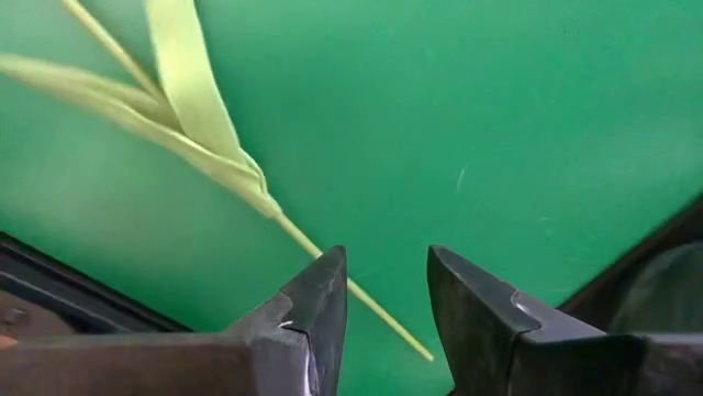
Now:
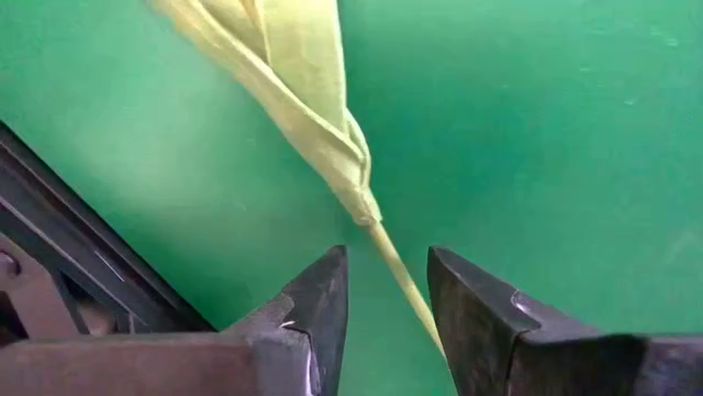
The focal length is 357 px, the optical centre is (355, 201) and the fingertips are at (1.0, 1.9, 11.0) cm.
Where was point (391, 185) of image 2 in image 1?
[282, 179]
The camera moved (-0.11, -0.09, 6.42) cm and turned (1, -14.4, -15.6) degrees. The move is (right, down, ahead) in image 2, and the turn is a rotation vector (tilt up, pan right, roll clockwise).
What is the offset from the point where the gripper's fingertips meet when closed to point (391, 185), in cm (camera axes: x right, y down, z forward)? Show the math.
In image 1: (282, 179)
Lens distortion: small, but the point shifts too little to triangulate reliably
Depth ≈ 11.5 cm
Right of the camera = (x - centre x) × depth / focal length = (391 - 355) × 11.5 / 357 = 1.2 cm
Down from the camera = (y - centre y) × depth / focal length = (185 - 201) × 11.5 / 357 = -0.5 cm
Offset = (right, down, depth) - fingertips = (1.2, -0.5, 11.5) - (1.0, 1.9, 11.0) = (0.2, -2.4, 0.5) cm
Would the fingertips close on that exact spot? no
